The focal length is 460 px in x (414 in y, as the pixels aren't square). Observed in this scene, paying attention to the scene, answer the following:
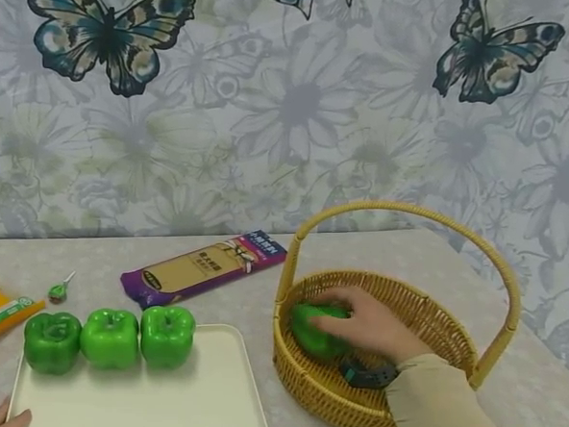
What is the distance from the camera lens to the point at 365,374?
54.1cm

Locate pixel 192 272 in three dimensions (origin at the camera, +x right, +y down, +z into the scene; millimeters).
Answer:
(-150, 107, 739)

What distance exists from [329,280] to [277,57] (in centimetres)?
37.7

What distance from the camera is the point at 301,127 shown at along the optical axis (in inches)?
31.33

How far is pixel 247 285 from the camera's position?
2.486 ft

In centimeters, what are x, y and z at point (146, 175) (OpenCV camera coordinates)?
(-23.7, -7.5, 77.3)

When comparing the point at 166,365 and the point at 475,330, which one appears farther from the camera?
the point at 475,330

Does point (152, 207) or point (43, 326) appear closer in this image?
point (43, 326)

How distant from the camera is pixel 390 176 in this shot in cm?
91.2

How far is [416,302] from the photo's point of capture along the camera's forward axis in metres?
0.701

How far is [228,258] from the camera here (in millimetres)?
773

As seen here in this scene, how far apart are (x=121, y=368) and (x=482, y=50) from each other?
2.522ft

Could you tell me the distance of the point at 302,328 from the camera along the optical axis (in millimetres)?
630

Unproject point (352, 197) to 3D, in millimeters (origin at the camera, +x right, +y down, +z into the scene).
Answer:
(124, -34, 924)

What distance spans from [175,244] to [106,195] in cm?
16.0

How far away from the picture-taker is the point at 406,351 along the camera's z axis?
0.550 meters

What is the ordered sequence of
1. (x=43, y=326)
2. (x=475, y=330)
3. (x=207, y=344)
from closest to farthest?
(x=43, y=326), (x=207, y=344), (x=475, y=330)

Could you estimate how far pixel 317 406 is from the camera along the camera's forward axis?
0.559 metres

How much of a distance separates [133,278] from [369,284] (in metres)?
0.358

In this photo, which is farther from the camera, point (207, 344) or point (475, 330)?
point (475, 330)

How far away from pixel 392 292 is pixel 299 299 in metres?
0.138

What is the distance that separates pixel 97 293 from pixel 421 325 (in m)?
0.481

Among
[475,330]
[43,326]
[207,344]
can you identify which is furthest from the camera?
[475,330]
